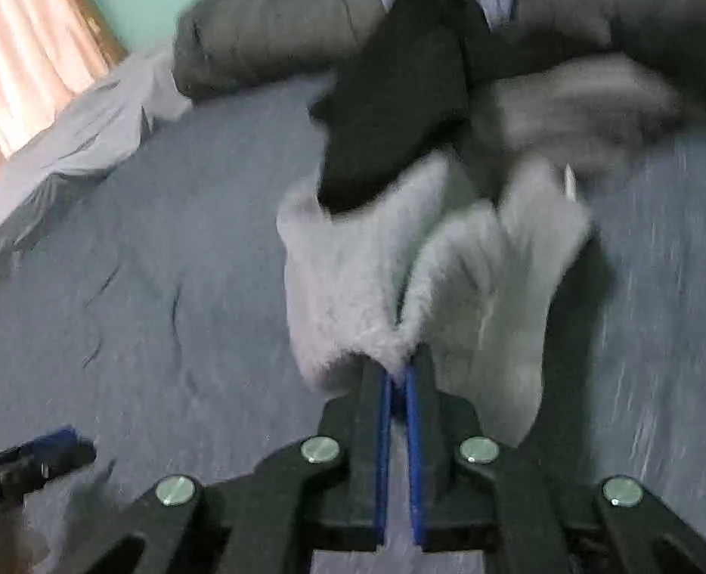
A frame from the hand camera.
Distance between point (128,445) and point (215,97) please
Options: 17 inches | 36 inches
36 inches
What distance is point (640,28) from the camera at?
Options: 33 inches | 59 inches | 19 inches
19 inches
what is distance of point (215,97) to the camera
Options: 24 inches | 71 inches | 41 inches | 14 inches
41 inches
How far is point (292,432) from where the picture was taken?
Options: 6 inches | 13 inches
13 inches
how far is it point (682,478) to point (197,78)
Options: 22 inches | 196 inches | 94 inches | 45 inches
45 inches
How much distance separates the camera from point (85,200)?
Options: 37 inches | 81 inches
37 inches
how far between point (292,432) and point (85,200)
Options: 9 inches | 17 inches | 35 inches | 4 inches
35 inches
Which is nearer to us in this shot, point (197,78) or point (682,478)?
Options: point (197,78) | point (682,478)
point (682,478)
